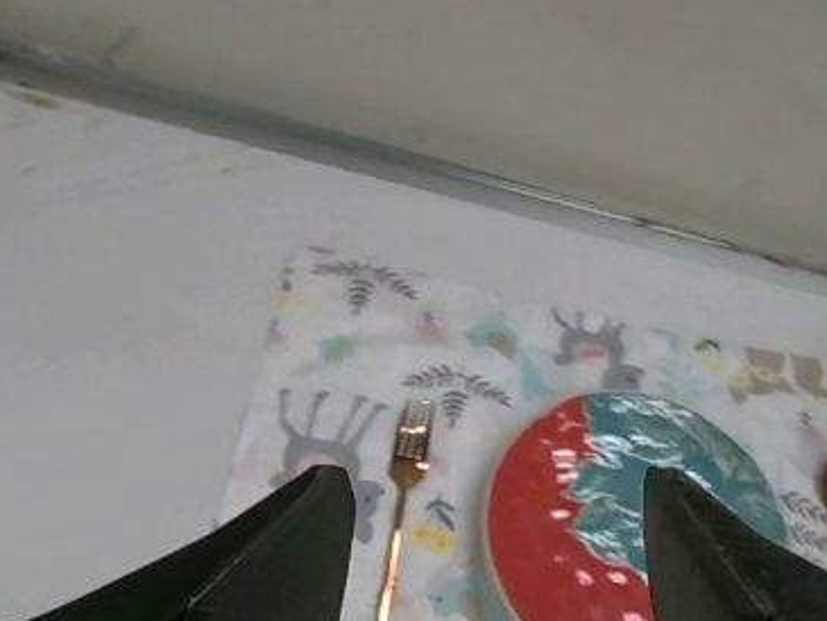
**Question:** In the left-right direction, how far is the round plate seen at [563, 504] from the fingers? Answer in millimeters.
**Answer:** That's 30 millimeters to the right.

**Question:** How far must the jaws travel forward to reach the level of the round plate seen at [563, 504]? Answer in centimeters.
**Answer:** The round plate seen at [563, 504]: 22.9 centimeters.

